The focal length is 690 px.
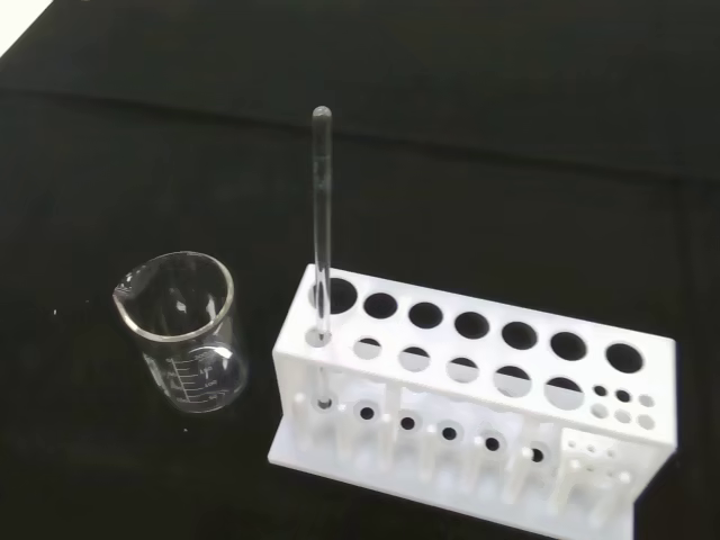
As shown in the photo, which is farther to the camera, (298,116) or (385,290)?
(298,116)

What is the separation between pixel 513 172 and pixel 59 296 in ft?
1.313

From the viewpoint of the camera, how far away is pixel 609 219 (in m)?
0.593

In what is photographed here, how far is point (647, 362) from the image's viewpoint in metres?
0.397

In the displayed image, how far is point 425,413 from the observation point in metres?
0.467

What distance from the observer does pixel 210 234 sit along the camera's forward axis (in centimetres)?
58.0

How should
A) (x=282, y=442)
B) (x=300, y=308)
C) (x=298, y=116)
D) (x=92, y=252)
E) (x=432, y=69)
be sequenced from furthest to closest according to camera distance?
(x=432, y=69) > (x=298, y=116) > (x=92, y=252) > (x=282, y=442) > (x=300, y=308)

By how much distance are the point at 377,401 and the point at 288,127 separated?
313 millimetres

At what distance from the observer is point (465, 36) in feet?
2.525

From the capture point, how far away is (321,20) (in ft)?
2.594

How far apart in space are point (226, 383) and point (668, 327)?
0.328 metres

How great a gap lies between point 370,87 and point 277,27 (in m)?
0.151

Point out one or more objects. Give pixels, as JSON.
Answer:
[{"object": "beaker", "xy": [194, 349]}]

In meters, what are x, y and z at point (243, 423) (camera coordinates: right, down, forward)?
(-0.081, 0.104, 0.469)

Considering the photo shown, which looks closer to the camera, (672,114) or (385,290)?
(385,290)

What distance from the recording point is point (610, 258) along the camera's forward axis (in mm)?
565

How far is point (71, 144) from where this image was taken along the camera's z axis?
65.1 centimetres

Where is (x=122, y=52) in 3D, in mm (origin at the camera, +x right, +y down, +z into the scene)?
(-260, -236, 748)
